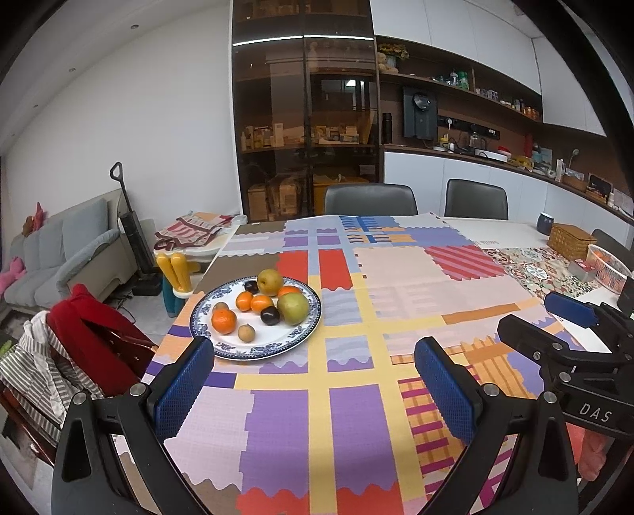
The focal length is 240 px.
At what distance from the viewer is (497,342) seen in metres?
0.293

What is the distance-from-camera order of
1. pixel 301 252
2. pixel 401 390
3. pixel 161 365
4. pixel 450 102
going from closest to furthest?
pixel 401 390 → pixel 161 365 → pixel 301 252 → pixel 450 102

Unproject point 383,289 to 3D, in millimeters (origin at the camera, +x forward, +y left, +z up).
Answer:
(442, -129, -37)

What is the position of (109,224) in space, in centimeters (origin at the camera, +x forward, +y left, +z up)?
(151.0, 175.5, 38.7)

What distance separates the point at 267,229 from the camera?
751mm

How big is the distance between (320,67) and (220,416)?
1550mm

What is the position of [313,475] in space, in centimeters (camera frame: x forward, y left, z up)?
(17.2, 0.1, -19.7)

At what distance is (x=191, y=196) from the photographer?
1631mm

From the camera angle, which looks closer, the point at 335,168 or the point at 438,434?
the point at 438,434

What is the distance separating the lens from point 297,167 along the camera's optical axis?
1375 mm

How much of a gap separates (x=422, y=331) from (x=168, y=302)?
1.552 metres

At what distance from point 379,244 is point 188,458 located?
1.969 ft

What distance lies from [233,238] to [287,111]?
95.5 cm

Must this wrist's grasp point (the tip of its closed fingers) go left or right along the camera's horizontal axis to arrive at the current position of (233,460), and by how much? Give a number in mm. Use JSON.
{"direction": "left", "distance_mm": 82}

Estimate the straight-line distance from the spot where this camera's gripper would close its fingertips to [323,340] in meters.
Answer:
0.218

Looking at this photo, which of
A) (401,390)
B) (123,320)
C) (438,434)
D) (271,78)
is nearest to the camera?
(438,434)

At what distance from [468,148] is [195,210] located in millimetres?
2149

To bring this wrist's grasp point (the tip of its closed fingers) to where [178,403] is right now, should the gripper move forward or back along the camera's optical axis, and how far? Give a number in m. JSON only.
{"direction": "back", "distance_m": 0.060}

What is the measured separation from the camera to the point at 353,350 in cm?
31.8

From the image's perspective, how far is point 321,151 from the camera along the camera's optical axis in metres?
1.341

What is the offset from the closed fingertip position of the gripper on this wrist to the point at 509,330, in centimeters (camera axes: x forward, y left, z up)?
(-2.3, -11.7, -0.2)

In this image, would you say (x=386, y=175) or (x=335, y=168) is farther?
(x=335, y=168)

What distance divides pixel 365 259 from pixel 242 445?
1.484ft

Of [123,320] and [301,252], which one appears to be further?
[301,252]

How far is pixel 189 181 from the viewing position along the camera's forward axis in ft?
5.155

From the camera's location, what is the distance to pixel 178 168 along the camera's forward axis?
1513mm

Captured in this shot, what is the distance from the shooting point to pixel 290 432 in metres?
0.216
